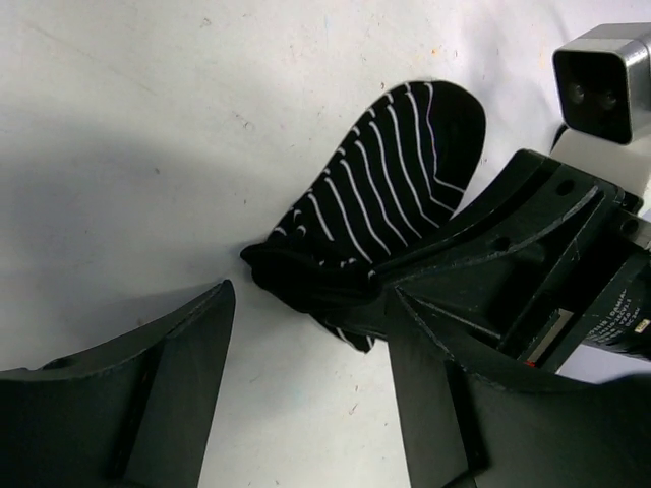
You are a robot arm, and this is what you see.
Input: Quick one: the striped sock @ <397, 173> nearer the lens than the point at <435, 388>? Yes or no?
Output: no
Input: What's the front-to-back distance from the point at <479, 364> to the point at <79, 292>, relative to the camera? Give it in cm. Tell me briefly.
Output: 4.1cm, approximately.
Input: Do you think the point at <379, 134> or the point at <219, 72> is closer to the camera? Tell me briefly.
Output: That's the point at <219, 72>.
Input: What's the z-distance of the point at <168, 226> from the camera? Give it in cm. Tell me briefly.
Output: Estimated at 13.1cm.
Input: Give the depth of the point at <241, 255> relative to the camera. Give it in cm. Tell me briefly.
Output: Approximately 15.4cm.
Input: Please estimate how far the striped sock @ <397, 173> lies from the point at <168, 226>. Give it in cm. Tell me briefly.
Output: Approximately 11.3cm.
